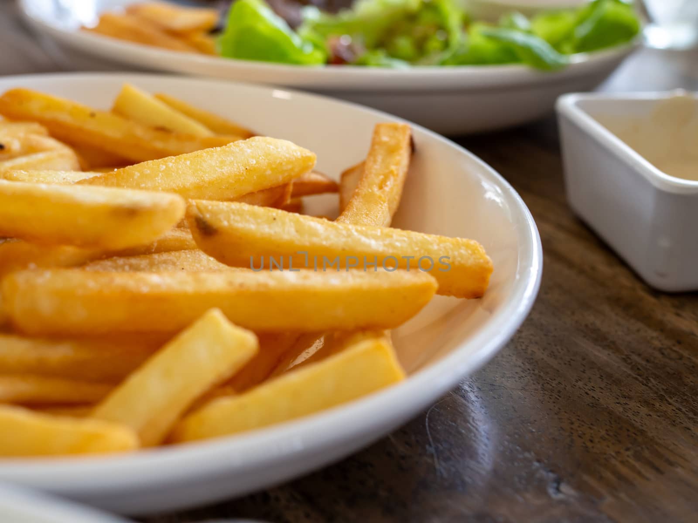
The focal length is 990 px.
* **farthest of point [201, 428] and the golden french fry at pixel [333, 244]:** the golden french fry at pixel [333, 244]
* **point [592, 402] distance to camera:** 251 mm
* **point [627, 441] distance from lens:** 238 mm
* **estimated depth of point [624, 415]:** 247 mm
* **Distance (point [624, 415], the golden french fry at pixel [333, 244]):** 86 mm
